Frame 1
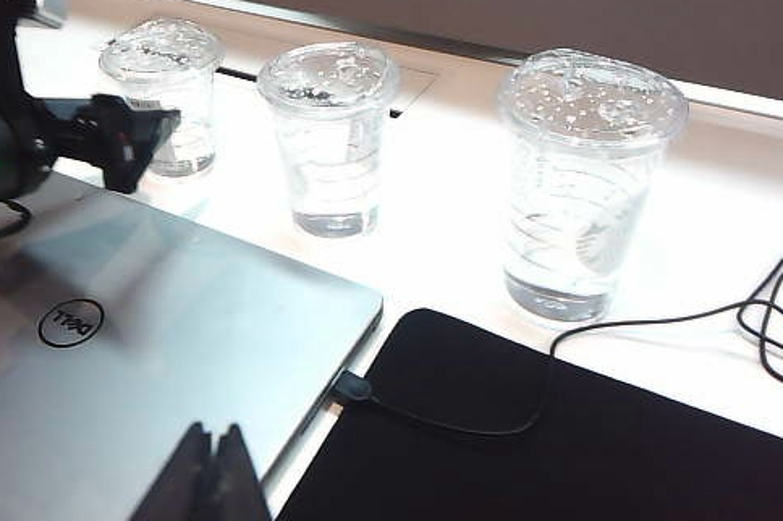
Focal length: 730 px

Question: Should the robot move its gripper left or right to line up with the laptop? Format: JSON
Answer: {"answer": "left"}

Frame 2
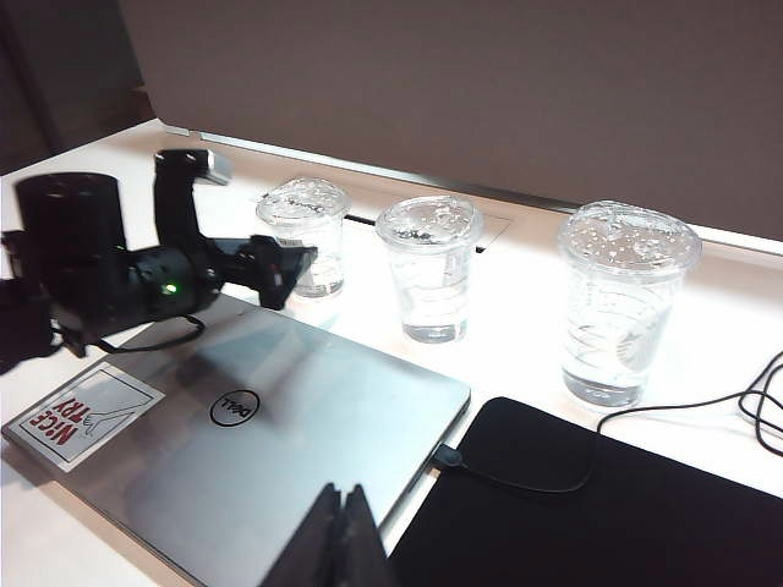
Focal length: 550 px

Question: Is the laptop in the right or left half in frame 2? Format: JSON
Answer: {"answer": "left"}

